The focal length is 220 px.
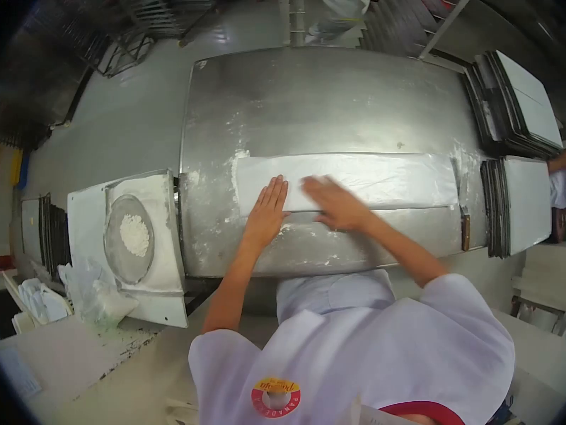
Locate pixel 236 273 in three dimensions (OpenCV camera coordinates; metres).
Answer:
(-0.094, 0.123, 0.421)

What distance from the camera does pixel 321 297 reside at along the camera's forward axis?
47.4 centimetres

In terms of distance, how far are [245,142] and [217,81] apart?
0.246 m

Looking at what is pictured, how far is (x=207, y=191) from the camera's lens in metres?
0.546

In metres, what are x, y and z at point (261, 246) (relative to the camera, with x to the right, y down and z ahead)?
(-0.048, 0.074, 0.472)

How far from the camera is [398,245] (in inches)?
15.72

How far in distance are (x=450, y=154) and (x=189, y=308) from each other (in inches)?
39.56

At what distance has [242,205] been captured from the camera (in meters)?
0.537

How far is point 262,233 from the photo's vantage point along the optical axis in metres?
0.475

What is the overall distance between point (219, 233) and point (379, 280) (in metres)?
0.436

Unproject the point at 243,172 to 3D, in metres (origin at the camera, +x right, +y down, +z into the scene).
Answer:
(-0.101, -0.101, 0.538)

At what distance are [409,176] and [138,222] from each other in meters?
0.763

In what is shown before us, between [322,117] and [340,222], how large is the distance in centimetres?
28.5

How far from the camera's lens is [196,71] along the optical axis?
570 mm

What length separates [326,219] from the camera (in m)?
0.502

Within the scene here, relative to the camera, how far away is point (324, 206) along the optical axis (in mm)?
496

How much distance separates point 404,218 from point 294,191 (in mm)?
303

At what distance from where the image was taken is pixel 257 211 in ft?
1.644
